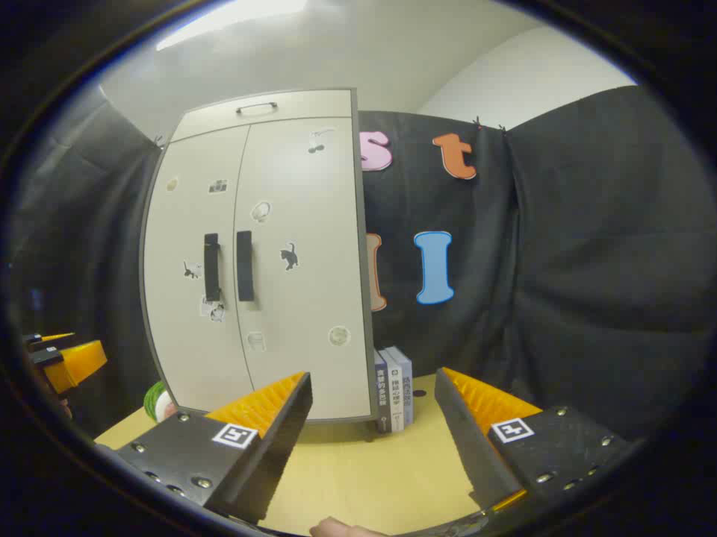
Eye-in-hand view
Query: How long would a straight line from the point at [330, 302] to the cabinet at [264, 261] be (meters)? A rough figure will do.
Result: Approx. 0.16 meters.
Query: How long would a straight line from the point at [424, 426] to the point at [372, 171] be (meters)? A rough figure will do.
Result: Approx. 1.00 meters.
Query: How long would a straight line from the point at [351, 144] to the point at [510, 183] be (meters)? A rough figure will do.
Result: Approx. 0.78 meters.
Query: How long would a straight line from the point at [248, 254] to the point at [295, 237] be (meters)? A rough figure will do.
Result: Approx. 0.10 meters.
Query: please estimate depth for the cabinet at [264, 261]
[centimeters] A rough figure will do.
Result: Approx. 44 centimeters.
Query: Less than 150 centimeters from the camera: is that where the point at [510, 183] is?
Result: Yes.
